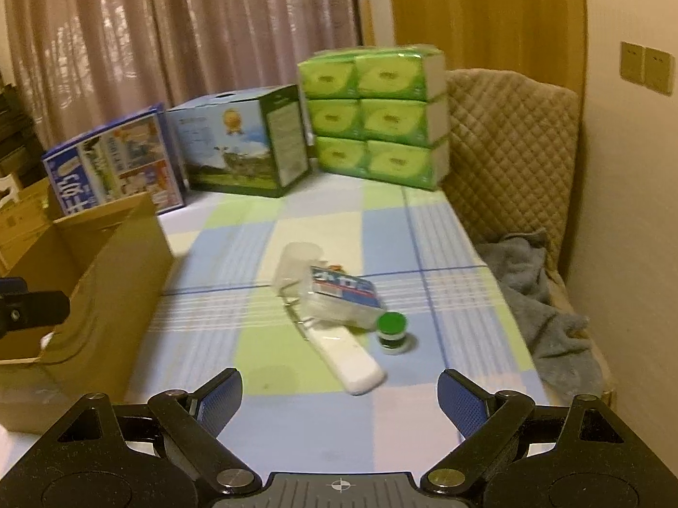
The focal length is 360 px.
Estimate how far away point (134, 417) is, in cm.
7.7
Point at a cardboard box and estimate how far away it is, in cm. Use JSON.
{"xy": [109, 257], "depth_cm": 36.0}
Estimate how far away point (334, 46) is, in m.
1.337
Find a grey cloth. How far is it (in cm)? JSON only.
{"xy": [564, 362], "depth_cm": 64.0}
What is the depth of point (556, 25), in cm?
57.3
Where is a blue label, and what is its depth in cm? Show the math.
Pixel: (334, 283)
Endpoints: (312, 278), (376, 295)
Apparent size = sqrt((376 - 312)**2 + (295 - 278)**2) = 66 px
True size ~ 7.3 cm
Depth = focal length * true size / apparent size = 360 * 7.3 / 66 = 39.8 cm
